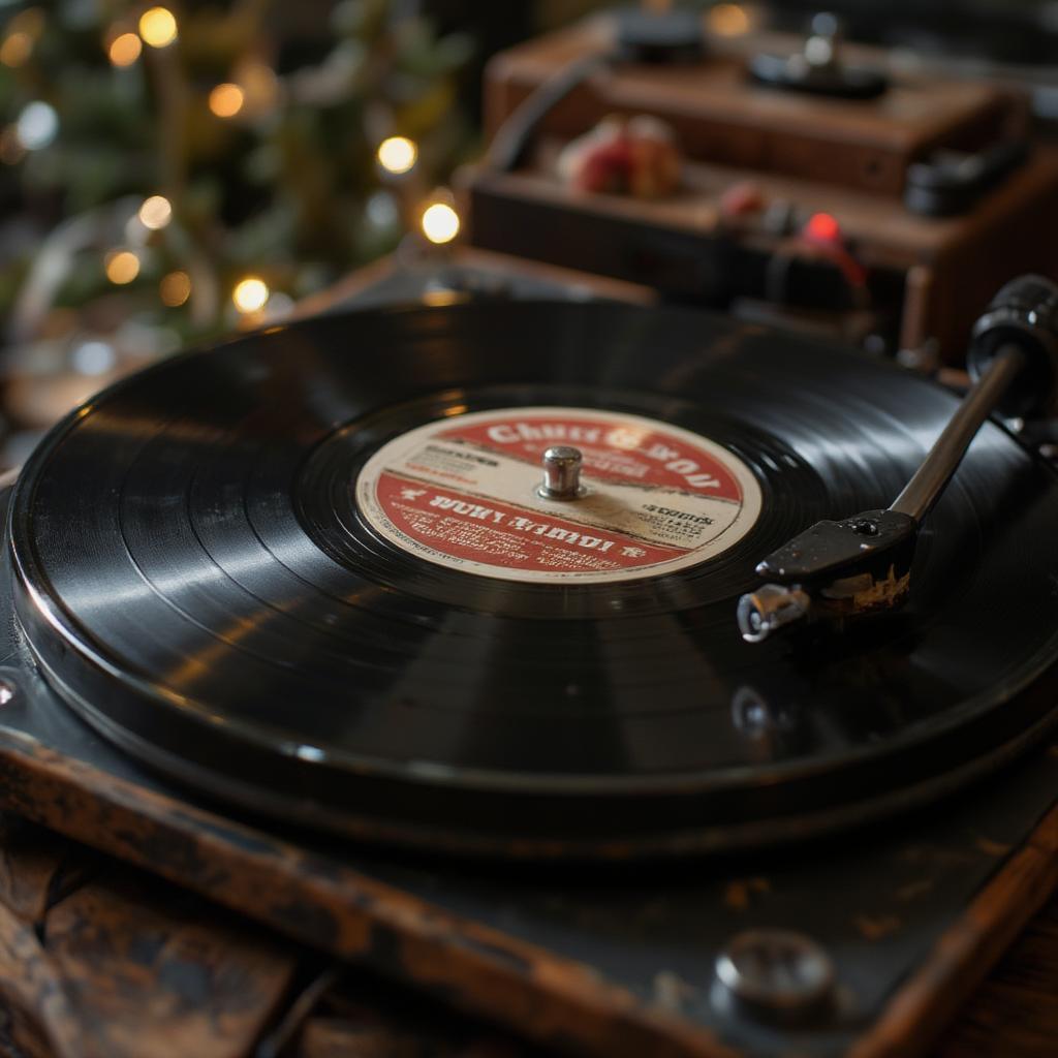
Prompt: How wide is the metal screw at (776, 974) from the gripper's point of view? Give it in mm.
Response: 22

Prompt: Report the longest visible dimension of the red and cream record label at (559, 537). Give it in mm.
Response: 101

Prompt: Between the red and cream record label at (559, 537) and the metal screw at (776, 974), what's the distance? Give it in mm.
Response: 149

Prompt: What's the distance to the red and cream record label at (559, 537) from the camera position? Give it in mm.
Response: 543

